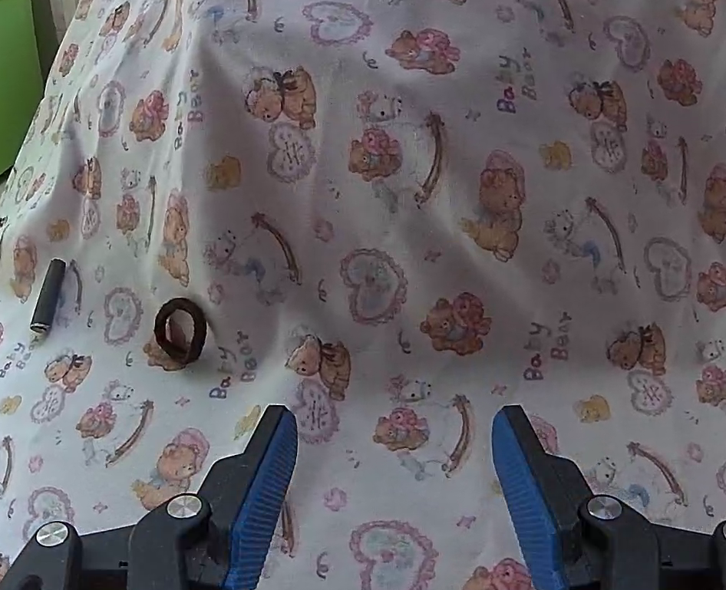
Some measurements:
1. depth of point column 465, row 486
~17.9 centimeters
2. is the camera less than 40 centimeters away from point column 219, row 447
yes
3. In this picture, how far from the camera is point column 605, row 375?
~21.4 centimeters
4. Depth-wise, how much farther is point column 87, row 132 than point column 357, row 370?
~4.4 centimeters
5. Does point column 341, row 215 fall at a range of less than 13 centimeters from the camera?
no
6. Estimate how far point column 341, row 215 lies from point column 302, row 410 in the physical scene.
~9.0 centimeters
